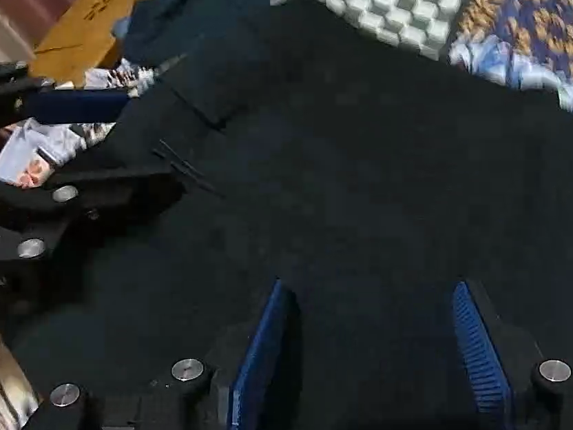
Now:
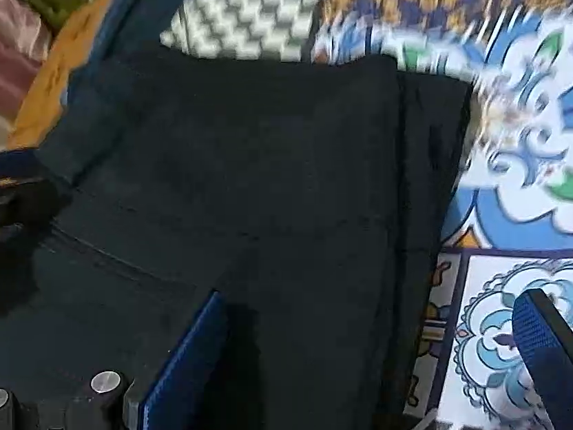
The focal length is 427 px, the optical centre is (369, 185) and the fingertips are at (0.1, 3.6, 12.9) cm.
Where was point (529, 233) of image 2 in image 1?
out of view
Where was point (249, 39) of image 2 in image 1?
[386, 27]
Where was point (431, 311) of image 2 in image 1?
[571, 312]
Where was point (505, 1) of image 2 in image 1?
out of view
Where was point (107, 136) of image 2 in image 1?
[259, 81]
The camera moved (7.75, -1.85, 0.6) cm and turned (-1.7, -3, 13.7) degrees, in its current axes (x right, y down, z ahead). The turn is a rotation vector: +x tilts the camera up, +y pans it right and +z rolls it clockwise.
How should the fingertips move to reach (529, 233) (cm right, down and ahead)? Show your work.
Match in image 1: out of view, so can't triangulate
Depth by eye ≈ 14.8 cm
Right of the camera ≈ 5.9 cm
Down from the camera ≈ 1.8 cm
Offset = (right, down, depth) - fingertips = (5.9, 1.8, 14.8) - (0.1, 3.6, 12.9) = (5.8, -1.8, 1.9) cm
Between the fingers? no
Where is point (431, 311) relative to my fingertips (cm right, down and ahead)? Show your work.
Match in image 1: (571, 312)
Lens distortion: too large to triangulate
Depth by eye ≈ 14.4 cm
Right of the camera ≈ 2.2 cm
Down from the camera ≈ 4.4 cm
Offset = (right, down, depth) - fingertips = (2.2, 4.4, 14.4) - (0.1, 3.6, 12.9) = (2.1, 0.8, 1.5) cm
Between the fingers? maybe
